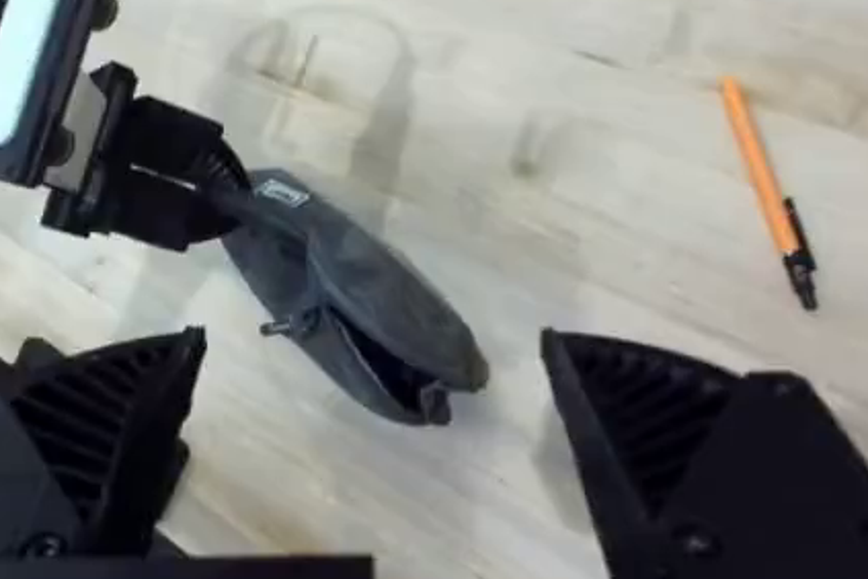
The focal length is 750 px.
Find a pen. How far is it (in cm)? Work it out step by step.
Pixel: (780, 210)
Endpoints: (725, 76), (817, 305)
Span in pixels = sqrt((817 - 725)^2 + (305 - 76)^2) = 247 px
Physical span ≈ 14.3 cm
Distance = focal length * physical span / span in pixels = 750 * 14.3 / 247 = 43.4 cm
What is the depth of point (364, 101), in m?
0.560
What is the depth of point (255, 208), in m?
0.481
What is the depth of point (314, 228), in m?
0.468
